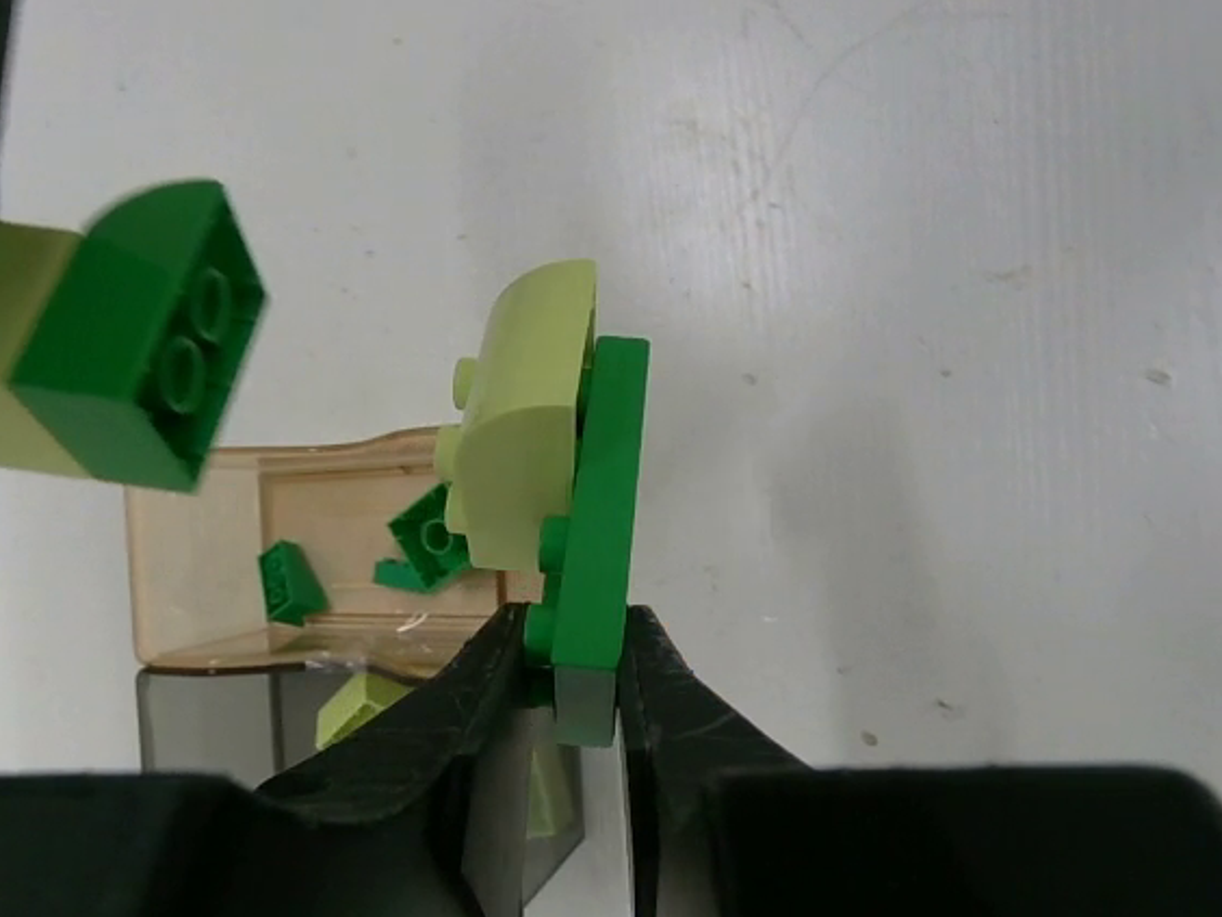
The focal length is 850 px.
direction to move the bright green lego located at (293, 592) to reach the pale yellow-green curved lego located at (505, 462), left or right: right
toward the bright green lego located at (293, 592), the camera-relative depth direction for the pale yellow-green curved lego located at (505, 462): farther
